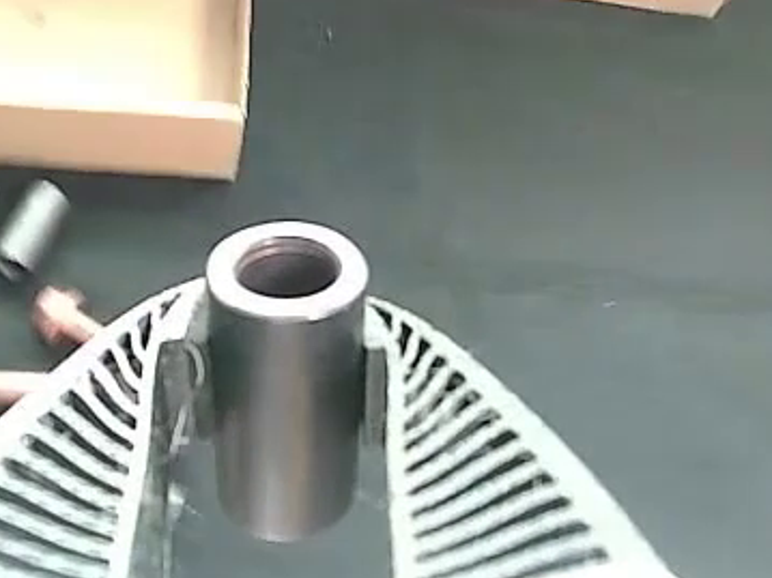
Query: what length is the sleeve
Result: 0.044 m
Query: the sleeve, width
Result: 0.020 m
